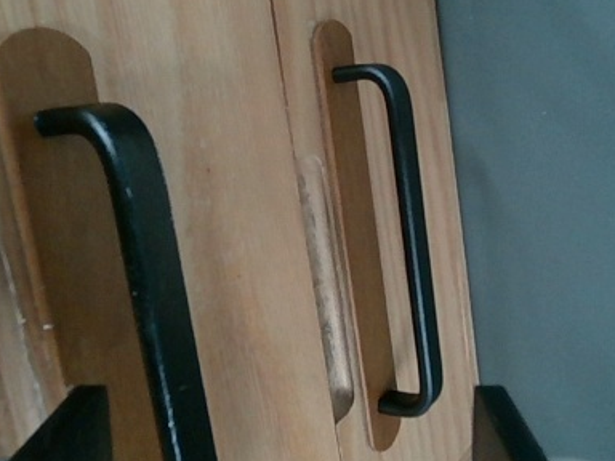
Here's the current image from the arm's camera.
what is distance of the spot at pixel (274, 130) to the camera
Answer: Approximately 247 mm.
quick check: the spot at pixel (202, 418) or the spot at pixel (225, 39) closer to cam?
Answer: The spot at pixel (202, 418).
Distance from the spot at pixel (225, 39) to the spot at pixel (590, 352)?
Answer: Approximately 295 mm.
